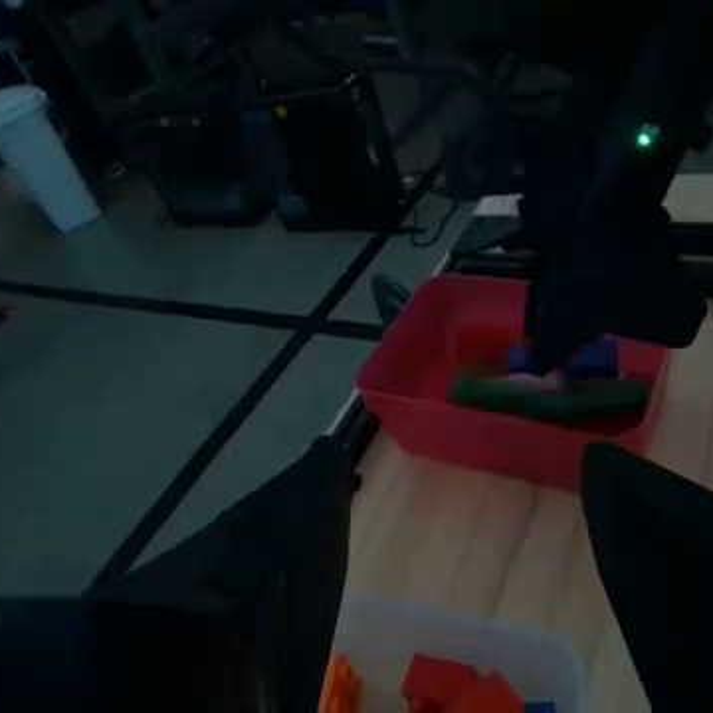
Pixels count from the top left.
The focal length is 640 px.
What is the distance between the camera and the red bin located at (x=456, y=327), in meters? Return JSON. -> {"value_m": 0.501}
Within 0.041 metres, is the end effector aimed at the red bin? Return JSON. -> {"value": false}
